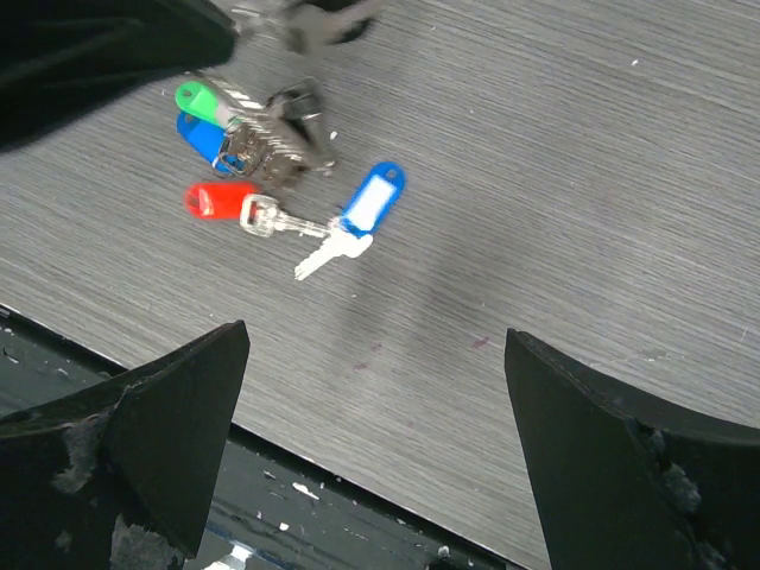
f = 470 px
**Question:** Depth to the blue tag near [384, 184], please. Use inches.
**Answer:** 10.7 inches

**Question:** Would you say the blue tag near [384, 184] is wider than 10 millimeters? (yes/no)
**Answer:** yes

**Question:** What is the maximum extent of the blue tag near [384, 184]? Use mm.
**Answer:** 48 millimeters

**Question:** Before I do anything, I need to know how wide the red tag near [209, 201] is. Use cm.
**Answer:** 2.1 centimeters

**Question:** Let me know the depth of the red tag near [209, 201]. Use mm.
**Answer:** 261 millimeters

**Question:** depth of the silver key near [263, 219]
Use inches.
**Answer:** 11.0 inches

